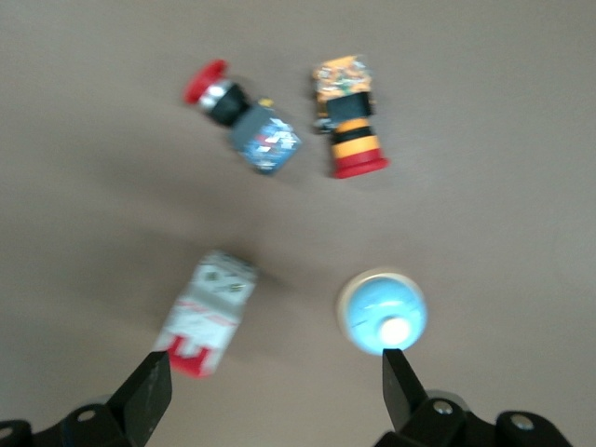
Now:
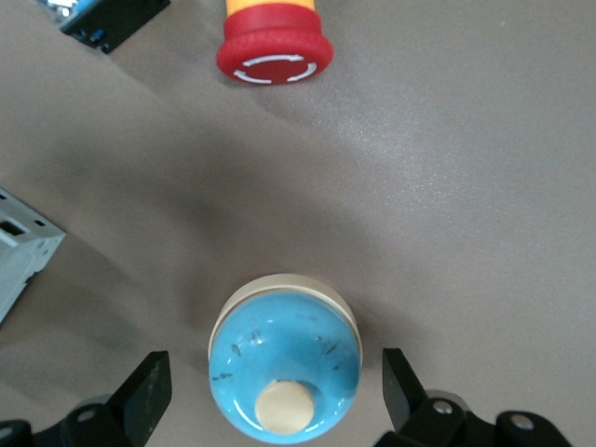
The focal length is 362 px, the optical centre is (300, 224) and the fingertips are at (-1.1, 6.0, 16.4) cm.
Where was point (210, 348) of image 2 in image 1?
[345, 311]
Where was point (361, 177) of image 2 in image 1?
[410, 212]
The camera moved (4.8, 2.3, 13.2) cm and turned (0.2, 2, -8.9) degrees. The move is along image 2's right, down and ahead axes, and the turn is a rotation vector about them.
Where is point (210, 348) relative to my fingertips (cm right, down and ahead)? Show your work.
Same point in image 1: (345, 311)
Lens distortion: small
With the camera's turn undone = (345, 311) rotated by (-0.2, -2, 8.9) degrees = (318, 317)
Shift in x = 318 - 210 = 108 px
Pixels from centre = 318 - 300 = 18 px
Depth = (focal length * move right - pixels from centre * move ahead) / shift = (362 * 4.8 - 18 * 13.2) / 108 = (1737.6 - 237.6) / 108 = 1500 / 108 = 13.9 cm
Right of the camera = (x - centre x) * depth / focal length = (210 - 300) * 13.9 / 362 = -3.5 cm
Down from the camera = (y - centre y) * depth / focal length = (348 - 224) * 13.9 / 362 = 4.8 cm
Offset = (right, down, depth) - fingertips = (-3.5, 4.8, 13.9) - (-1.1, 6.0, 16.4) = (-2.4, -1.2, -2.5) cm
Would closing now pinch that exact spot? maybe
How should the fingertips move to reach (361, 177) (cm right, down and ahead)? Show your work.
Same point in image 1: (410, 212)
Lens distortion: small
With the camera's turn undone = (410, 212) rotated by (-0.2, -2, 8.9) degrees = (397, 229)
Shift in y = 229 - 177 = 52 px
Pixels from centre = 229 - 224 = 5 px
Depth = (focal length * move down - pixels from centre * move ahead) / shift = (362 * 2.3 - 5 * 13.2) / 52 = (832.6 - 66) / 52 = 766.6 / 52 = 14.7 cm
Right of the camera = (x - centre x) * depth / focal length = (361 - 300) * 14.7 / 362 = 2.5 cm
Down from the camera = (y - centre y) * depth / focal length = (177 - 224) * 14.7 / 362 = -1.9 cm
Offset = (right, down, depth) - fingertips = (2.5, -1.9, 14.7) - (-1.1, 6.0, 16.4) = (3.6, -7.9, -1.7) cm
Would closing now pinch that exact spot? no
